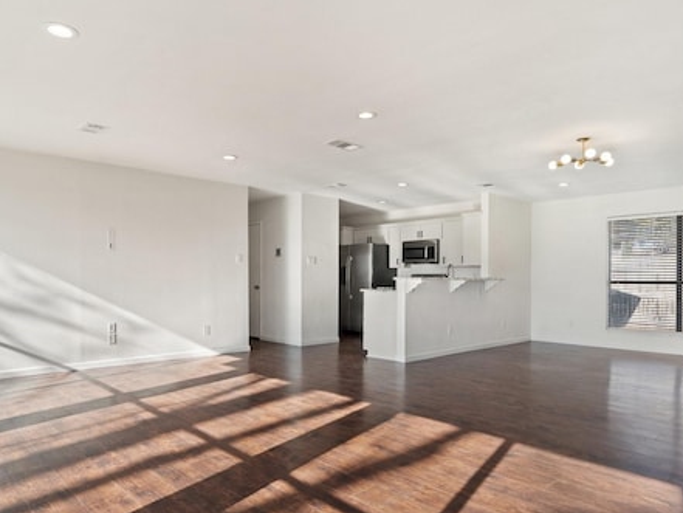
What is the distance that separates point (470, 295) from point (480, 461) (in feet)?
17.0

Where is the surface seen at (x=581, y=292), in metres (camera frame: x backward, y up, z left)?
(-8.89, -0.62, -4.10)

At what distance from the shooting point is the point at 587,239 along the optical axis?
8824mm

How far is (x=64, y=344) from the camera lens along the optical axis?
18.3 feet

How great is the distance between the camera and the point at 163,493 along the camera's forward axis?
2.55m

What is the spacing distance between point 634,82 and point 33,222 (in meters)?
5.80

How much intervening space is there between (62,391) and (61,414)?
0.87 metres

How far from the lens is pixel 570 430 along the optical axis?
385 centimetres

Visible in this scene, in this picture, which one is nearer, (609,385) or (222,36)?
(222,36)

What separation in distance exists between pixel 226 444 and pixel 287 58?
2567 mm

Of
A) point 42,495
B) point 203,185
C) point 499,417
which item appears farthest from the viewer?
point 203,185

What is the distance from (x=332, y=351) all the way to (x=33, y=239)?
4.26 m

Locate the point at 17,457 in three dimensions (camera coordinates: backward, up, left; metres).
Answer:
(-2.99, -1.27, 2.05)

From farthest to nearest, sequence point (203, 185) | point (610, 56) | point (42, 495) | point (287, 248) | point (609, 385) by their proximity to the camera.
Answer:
1. point (287, 248)
2. point (203, 185)
3. point (609, 385)
4. point (610, 56)
5. point (42, 495)

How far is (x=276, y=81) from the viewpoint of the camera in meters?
3.59

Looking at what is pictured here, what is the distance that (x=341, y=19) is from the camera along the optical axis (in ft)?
9.07

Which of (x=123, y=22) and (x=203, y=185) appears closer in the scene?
(x=123, y=22)

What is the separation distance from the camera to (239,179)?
696 centimetres

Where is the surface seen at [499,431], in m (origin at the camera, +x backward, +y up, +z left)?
(-3.76, -1.30, -1.17)

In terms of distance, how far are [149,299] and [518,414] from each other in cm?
454

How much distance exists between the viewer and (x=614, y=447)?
11.5ft

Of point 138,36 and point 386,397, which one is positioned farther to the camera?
point 386,397

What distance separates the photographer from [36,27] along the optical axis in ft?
9.10
